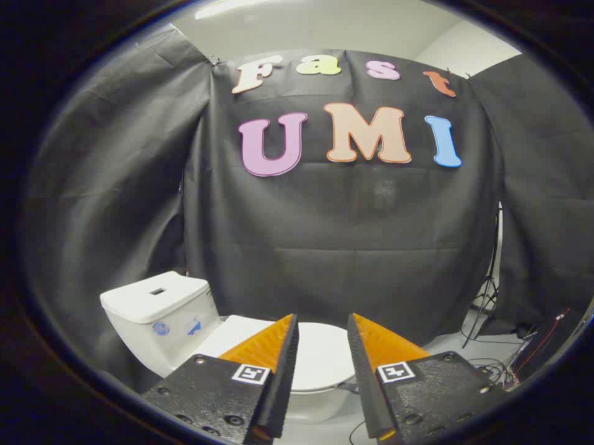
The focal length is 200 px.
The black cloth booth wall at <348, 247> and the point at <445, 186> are 0.473 m apart.
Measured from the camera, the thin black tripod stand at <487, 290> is 0.491 m away.
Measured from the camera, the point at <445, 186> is 0.597 m away.
